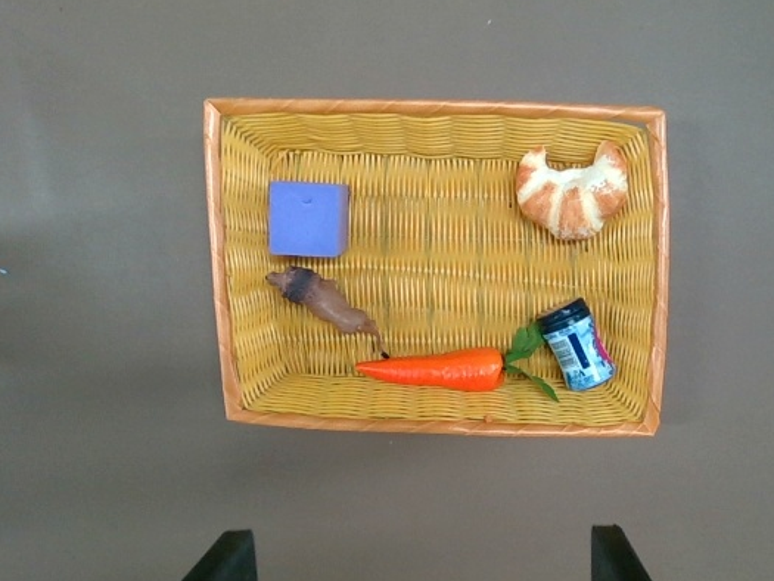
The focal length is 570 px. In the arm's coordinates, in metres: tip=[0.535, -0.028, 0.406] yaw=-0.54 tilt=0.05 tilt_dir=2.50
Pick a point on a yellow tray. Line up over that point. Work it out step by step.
Yellow tray: pixel (445, 263)
Where the gripper would land: (468, 343)
Error right in the image ≈ -0.020 m
Error up in the image ≈ 0.079 m
Image right, in the arm's axes = (cos(yaw), sin(yaw)) = (cos(-0.54), sin(-0.54)) = (0.858, -0.514)
Image up, in the arm's axes = (-sin(yaw), cos(yaw)) = (0.514, 0.858)
Move = error right × image right + error up × image up = -0.020 × (0.858, -0.514) + 0.079 × (0.514, 0.858) = (0.023, 0.078) m
New position = tip + move = (0.535, -0.028) + (0.023, 0.078) = (0.558, 0.050) m
Length of the move = √(0.023² + 0.078²) = 0.081 m
Lined up already (within 0.02 m)? 0.081 ≥ 0.02, so no
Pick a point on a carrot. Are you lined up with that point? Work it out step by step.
Carrot: pixel (471, 369)
Where the gripper would land: (468, 343)
Error right in the image ≈ 0.003 m
Error up in the image ≈ -0.021 m
Image right, in the arm's axes = (cos(yaw), sin(yaw)) = (cos(-0.54), sin(-0.54)) = (0.858, -0.514)
Image up, in the arm's axes = (-sin(yaw), cos(yaw)) = (0.514, 0.858)
Move = error right × image right + error up × image up = 0.003 × (0.858, -0.514) + (-0.021) × (0.514, 0.858) = (-0.008, -0.020) m
New position = tip + move = (0.535, -0.028) + (-0.008, -0.020) = (0.527, -0.048) m
Length of the move = √((-0.008)² + (-0.020)²) = 0.022 m
Lined up (within 0.02 m)? 0.022 ≥ 0.02, so no
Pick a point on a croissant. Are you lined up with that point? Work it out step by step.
Croissant: pixel (572, 201)
Where the gripper would land: (468, 343)
Error right in the image ≈ 0.094 m
Error up in the image ≈ 0.131 m
Image right, in the arm's axes = (cos(yaw), sin(yaw)) = (cos(-0.54), sin(-0.54)) = (0.858, -0.514)
Image up, in the arm's axes = (-sin(yaw), cos(yaw)) = (0.514, 0.858)
Move = error right × image right + error up × image up = 0.094 × (0.858, -0.514) + 0.131 × (0.514, 0.858) = (0.148, 0.064) m
New position = tip + move = (0.535, -0.028) + (0.148, 0.064) = (0.683, 0.036) m
Length of the move = √(0.148² + 0.064²) = 0.161 m
Lined up (within 0.02 m)? 0.161 ≥ 0.02, so no
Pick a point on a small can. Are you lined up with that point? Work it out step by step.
Small can: pixel (566, 326)
Where the gripper would land: (468, 343)
Error right in the image ≈ 0.090 m
Error up in the image ≈ 0.020 m
Image right, in the arm's axes = (cos(yaw), sin(yaw)) = (cos(-0.54), sin(-0.54)) = (0.858, -0.514)
Image up, in the arm's axes = (-sin(yaw), cos(yaw)) = (0.514, 0.858)
Move = error right × image right + error up × image up = 0.090 × (0.858, -0.514) + 0.020 × (0.514, 0.858) = (0.087, -0.029) m
New position = tip + move = (0.535, -0.028) + (0.087, -0.029) = (0.622, -0.057) m
Length of the move = √(0.087² + (-0.029)²) = 0.092 m
Lined up (within 0.02 m)? 0.092 ≥ 0.02, so no
